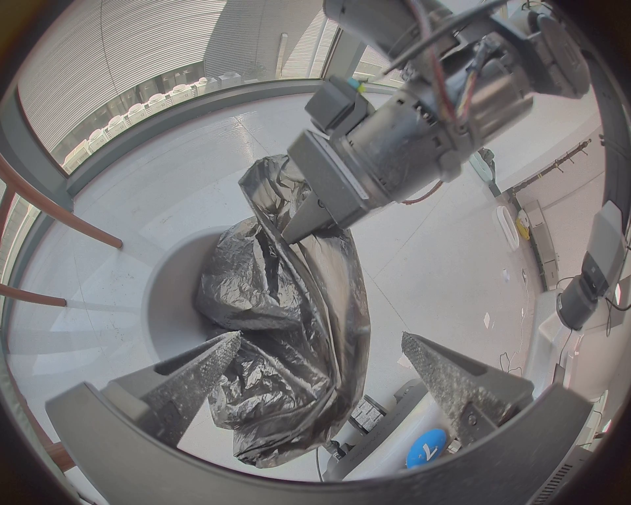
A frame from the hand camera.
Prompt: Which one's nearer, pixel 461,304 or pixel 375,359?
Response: Pixel 375,359

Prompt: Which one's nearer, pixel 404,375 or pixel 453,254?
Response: Pixel 404,375

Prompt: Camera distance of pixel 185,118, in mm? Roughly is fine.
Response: 475 millimeters

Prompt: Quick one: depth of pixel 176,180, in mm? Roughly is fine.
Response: 428 millimeters

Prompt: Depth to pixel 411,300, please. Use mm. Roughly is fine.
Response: 542 millimeters

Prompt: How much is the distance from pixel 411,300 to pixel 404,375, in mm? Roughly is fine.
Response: 262 millimeters

